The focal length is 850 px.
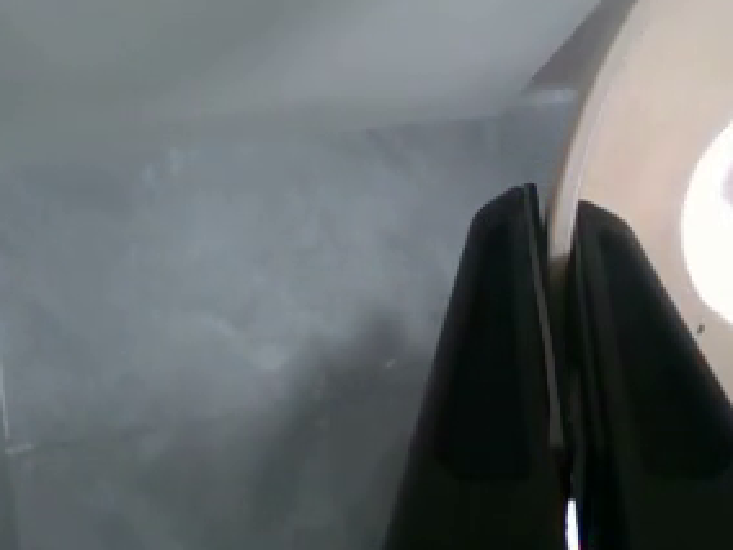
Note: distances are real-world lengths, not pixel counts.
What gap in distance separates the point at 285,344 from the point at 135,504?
0.178 metres

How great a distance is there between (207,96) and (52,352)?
0.327 meters

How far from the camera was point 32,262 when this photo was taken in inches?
28.01

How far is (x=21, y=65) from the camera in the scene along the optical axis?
1.320 ft

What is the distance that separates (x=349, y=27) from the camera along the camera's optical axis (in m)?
0.409

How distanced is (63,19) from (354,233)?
411mm

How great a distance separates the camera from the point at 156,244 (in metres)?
0.724

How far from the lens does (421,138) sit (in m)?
0.755

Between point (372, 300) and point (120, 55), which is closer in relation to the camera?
point (120, 55)

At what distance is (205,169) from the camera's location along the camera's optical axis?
0.729m

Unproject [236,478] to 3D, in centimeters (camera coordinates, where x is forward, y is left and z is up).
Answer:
(73.5, 10.9, -17.4)

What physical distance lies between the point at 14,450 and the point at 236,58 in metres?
0.435

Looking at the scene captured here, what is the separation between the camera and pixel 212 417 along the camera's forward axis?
2.404 ft

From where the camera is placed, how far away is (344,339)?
2.445 ft

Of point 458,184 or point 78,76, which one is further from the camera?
point 458,184

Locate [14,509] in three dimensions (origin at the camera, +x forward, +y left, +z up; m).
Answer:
(0.713, 0.279, -0.188)

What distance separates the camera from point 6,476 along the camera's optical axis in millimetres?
710

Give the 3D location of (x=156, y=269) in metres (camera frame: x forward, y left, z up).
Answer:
(0.725, 0.172, 0.004)

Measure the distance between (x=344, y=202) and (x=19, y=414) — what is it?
31.2 centimetres

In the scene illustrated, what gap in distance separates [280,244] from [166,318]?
4.40 inches
